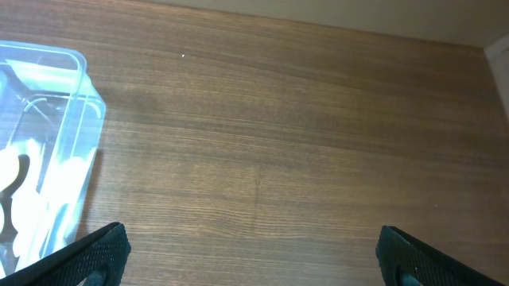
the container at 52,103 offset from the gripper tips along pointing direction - 27.9 centimeters.
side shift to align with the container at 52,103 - Left: 28.6 centimeters.
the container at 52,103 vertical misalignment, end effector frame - Down: 3.0 centimeters.
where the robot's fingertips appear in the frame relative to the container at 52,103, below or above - Below.
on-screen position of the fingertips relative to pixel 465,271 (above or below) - Above.
